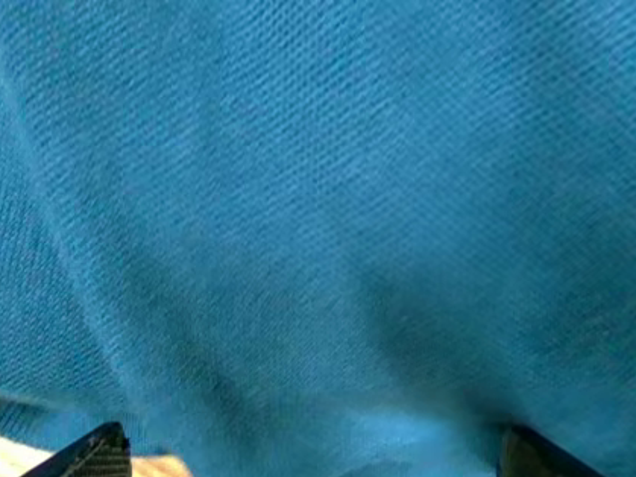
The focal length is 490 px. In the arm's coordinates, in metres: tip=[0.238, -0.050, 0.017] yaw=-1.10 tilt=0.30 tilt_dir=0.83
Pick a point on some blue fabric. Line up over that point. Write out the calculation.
Blue fabric: at (319, 236)
Spot straight below the gripper: (316, 434)
Offset right in the picture: about 0.003 m
Offset up in the picture: about 0.042 m
Picture right, in the arm's axes = (cos(yaw), sin(yaw)) = (cos(-1.10), sin(-1.10)) = (0.454, -0.891)
Picture up, in the arm's axes = (-sin(yaw), cos(yaw)) = (0.891, 0.454)
Move = offset right * picture right + offset up * picture up = 0.003 * (0.454, -0.891) + 0.042 * (0.891, 0.454) = (0.039, 0.016) m
Goal = tip + move = (0.238, -0.050) + (0.039, 0.016) = (0.277, -0.034) m
Length of the move = sqrt(0.039^2 + 0.016^2) = 0.042 m
Lined up before moving (within 0.02 m)? 0.042 >= 0.02, so no
